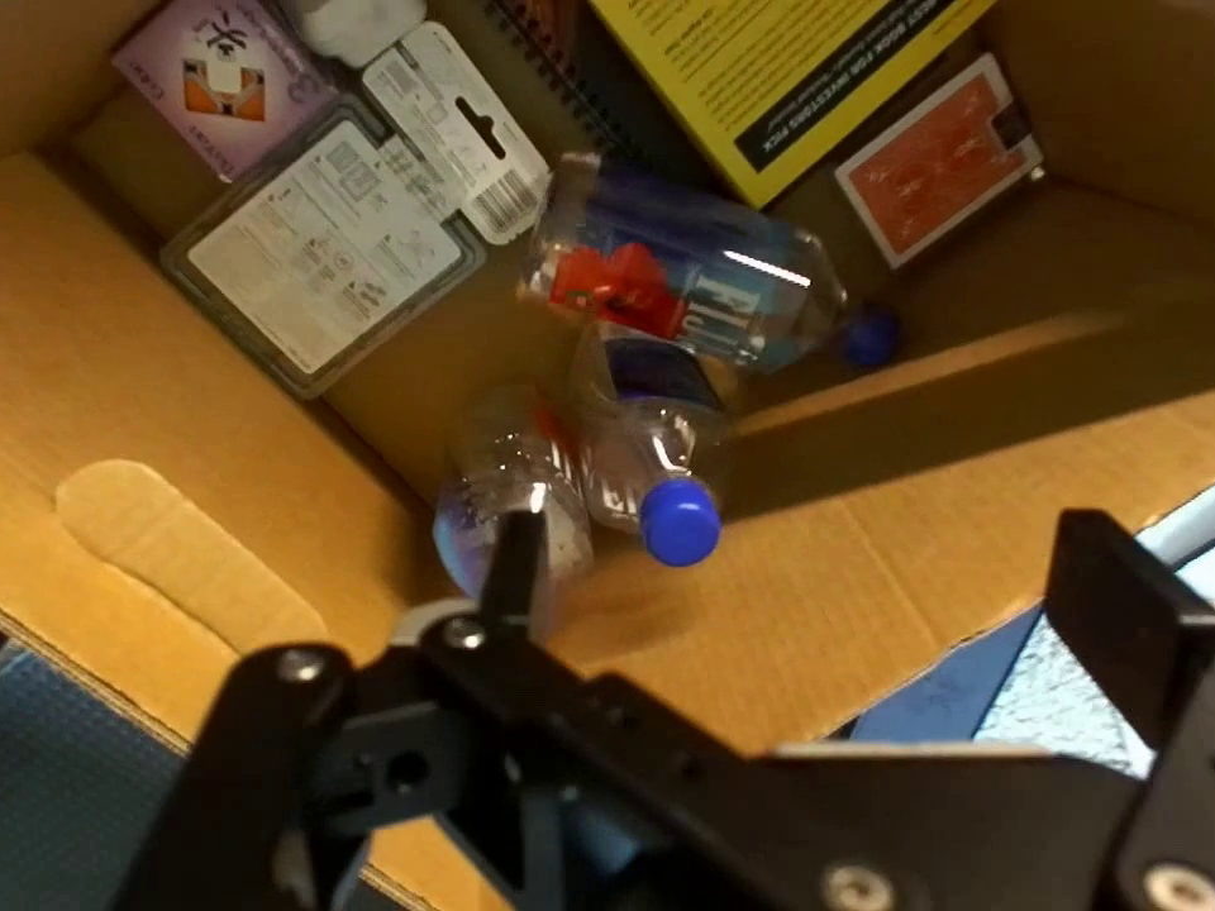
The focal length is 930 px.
- Pretend the robot grabs the purple box @ (218,65) and brings it to the cap @ (680,516). Does the gripper carry it left or right in the frame?
- Right.
- is the cap @ (680,516) too wide for a gripper opening of 10 millimetres? (yes/no)
- Yes.
- The cap @ (680,516) stays where it is. Does the purple box @ (218,65) need to move up or down in the image to get there?
- Down.
